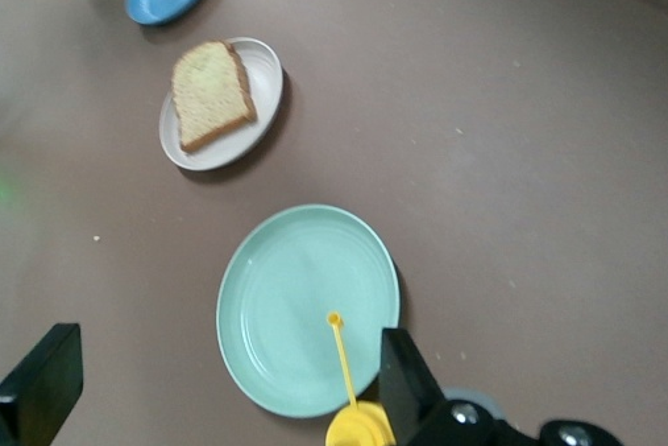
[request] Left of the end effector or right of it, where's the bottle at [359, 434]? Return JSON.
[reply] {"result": "right"}
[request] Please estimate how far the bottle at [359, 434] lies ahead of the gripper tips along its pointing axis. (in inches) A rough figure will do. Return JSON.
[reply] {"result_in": 5}
